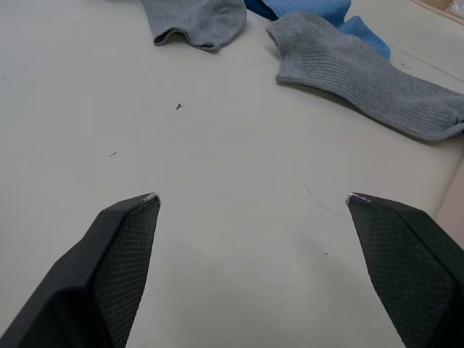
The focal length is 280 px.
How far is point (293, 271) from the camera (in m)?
0.14
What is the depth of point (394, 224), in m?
0.07
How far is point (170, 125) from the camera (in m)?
0.20
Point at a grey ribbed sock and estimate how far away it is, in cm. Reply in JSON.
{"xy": [210, 23], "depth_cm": 27.1}
